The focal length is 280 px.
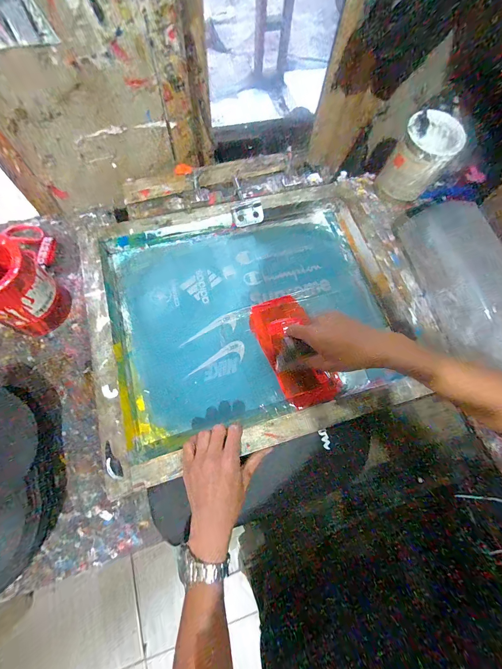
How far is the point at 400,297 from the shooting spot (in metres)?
0.523

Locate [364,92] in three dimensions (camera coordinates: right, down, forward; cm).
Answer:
(27.4, -58.5, 67.7)

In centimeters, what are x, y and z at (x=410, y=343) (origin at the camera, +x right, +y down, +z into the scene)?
(28.4, 1.5, 49.8)

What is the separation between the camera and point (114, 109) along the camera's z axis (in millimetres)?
521

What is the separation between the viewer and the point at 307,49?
2016 millimetres

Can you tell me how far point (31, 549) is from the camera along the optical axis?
0.391 meters

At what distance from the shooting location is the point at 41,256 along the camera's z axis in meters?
0.551

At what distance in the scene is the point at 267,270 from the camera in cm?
55.6

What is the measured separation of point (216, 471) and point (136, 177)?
0.641m

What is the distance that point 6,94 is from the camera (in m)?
0.456

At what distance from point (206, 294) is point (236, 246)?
122 millimetres

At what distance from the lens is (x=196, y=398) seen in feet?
1.551

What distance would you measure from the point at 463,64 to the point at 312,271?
53.6 cm

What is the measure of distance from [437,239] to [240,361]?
0.474 metres

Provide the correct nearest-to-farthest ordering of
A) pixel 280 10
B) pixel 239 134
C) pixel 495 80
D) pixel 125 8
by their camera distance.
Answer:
pixel 125 8
pixel 495 80
pixel 239 134
pixel 280 10

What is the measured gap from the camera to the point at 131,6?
41.4 centimetres

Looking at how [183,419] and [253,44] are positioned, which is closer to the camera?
[183,419]

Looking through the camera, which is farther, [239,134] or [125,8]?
[239,134]

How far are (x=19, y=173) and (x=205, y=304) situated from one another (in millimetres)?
474

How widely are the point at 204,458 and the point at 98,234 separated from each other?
1.459 ft

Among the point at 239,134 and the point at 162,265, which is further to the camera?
the point at 239,134

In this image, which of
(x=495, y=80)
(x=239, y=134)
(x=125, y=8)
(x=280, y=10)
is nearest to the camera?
(x=125, y=8)

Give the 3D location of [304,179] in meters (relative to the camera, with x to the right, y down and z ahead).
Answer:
(0.116, -0.336, 0.607)
